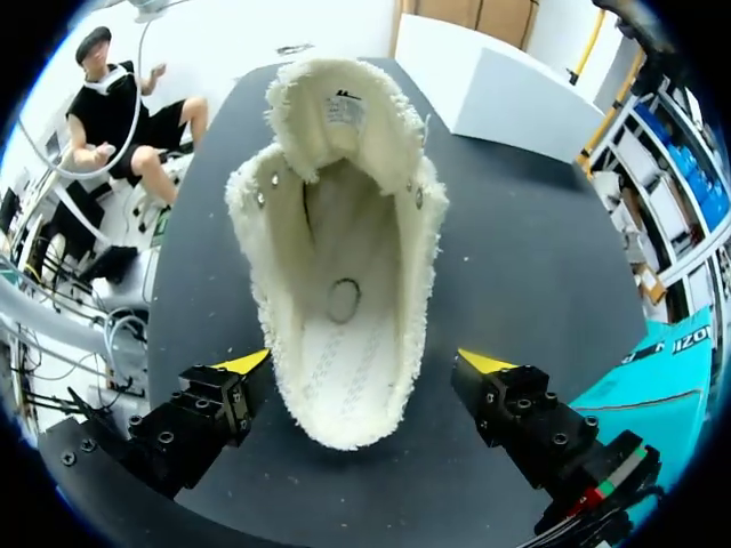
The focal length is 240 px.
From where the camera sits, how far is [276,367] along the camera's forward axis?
4.10 inches

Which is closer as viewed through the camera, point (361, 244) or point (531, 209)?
point (361, 244)

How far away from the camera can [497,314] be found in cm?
17.8

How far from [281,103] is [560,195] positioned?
1.210 feet

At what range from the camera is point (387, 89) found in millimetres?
81

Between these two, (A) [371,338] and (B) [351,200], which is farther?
(B) [351,200]

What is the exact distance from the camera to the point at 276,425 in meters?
0.133

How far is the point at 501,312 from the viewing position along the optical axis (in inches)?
7.06

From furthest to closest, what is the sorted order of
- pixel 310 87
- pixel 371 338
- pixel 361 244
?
pixel 361 244 → pixel 371 338 → pixel 310 87

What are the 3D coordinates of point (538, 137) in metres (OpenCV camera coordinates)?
(0.275, -0.212, 0.268)

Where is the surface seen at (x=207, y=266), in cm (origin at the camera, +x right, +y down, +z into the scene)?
(-13.6, -0.4, 17.7)

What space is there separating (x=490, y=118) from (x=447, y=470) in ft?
1.288

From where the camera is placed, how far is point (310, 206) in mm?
195

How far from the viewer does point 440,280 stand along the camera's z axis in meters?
0.187

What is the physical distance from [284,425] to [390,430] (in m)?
0.080

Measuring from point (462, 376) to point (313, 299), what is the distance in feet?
0.347

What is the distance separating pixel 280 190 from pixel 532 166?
355mm

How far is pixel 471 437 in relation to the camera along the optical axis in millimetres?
136

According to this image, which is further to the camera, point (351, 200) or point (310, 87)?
point (351, 200)

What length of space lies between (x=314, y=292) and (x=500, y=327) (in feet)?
0.493

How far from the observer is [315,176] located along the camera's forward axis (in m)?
0.138

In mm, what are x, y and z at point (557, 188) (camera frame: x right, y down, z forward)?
(290, -124, 264)

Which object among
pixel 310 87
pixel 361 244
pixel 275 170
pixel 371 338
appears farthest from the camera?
pixel 361 244
